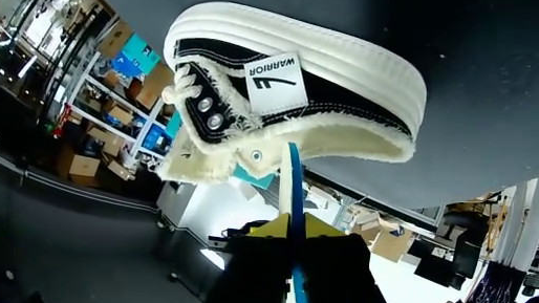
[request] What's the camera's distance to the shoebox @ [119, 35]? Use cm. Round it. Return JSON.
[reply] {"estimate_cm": 100}
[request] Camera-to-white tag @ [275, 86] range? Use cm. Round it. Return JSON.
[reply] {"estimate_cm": 12}
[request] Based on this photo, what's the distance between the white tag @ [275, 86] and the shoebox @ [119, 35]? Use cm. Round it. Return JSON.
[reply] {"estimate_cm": 154}
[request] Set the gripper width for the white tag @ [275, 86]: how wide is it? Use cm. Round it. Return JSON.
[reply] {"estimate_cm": 3}
